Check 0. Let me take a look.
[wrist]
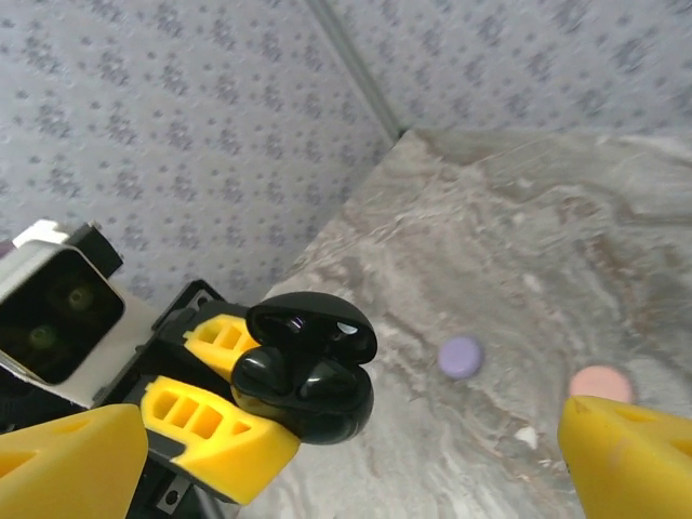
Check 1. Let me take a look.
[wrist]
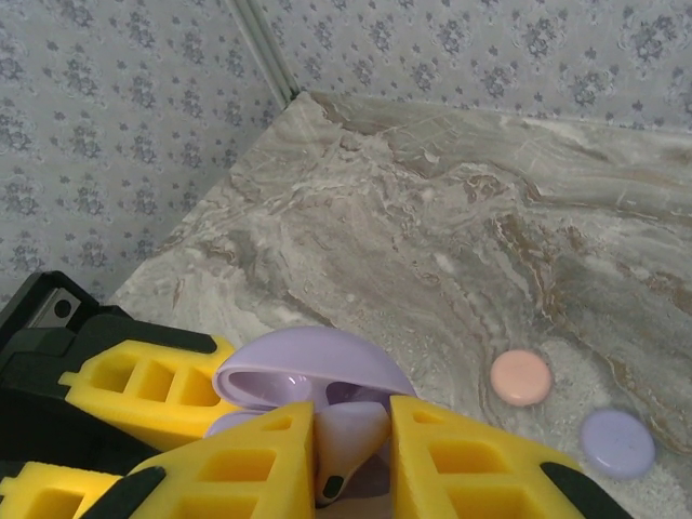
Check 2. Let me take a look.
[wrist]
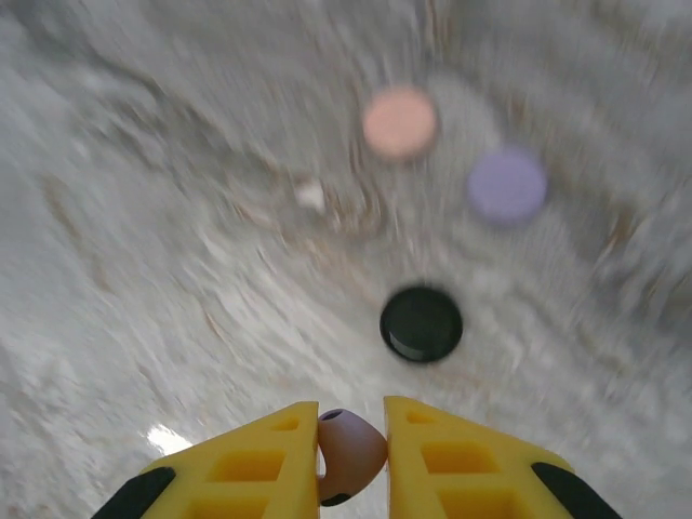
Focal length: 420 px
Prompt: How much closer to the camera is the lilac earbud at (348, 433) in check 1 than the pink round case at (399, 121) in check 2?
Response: 199 mm

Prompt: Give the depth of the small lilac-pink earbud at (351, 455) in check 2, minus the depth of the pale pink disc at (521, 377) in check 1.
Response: -280 mm

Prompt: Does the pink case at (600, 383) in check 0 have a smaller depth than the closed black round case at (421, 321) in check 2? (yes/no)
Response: No

